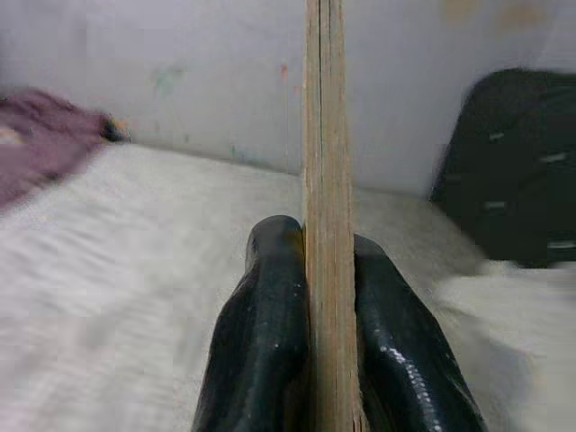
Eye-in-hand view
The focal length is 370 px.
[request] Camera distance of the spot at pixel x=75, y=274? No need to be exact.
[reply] 67 cm.
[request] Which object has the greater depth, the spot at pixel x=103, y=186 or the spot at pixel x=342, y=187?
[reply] The spot at pixel x=103, y=186.
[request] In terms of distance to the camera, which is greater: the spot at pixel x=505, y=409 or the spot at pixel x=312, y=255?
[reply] The spot at pixel x=505, y=409.
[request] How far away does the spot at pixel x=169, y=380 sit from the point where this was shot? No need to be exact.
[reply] 51 cm.
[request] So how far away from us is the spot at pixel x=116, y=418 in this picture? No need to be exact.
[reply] 45 cm.
